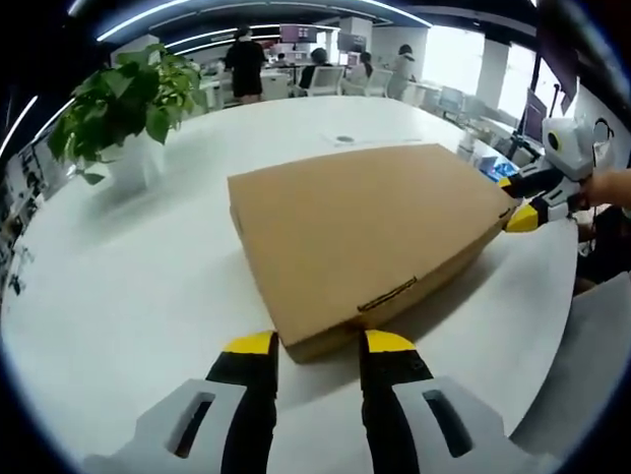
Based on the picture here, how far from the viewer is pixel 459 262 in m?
0.146

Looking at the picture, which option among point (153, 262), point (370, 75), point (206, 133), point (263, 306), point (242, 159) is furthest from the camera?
point (370, 75)

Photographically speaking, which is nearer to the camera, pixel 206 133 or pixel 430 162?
pixel 430 162

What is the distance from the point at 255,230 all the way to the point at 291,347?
0.246 feet

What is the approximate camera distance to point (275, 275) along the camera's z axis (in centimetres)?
11.3

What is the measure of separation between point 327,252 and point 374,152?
0.146m

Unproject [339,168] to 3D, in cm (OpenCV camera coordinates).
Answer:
(2.2, -6.1, 18.4)

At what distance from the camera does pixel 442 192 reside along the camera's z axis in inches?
6.69

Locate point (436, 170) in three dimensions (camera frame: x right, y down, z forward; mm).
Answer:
(130, -72, 198)

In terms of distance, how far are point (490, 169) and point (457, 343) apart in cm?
41.9

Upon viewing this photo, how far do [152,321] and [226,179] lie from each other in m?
0.265

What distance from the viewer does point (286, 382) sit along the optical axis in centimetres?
14.5

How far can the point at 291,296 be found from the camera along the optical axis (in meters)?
0.104

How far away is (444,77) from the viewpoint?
327.2 centimetres

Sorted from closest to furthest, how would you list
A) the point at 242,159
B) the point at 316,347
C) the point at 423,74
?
the point at 316,347
the point at 242,159
the point at 423,74

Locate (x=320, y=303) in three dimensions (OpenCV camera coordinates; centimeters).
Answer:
(0.2, 3.3, 10.2)

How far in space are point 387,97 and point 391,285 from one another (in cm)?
352.3

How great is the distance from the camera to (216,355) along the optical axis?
0.516 feet

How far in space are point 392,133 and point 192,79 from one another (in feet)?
1.748

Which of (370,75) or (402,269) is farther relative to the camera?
(370,75)

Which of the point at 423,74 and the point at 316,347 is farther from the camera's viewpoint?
the point at 423,74

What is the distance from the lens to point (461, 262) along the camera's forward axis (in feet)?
0.494

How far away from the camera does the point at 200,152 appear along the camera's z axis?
17.43 inches
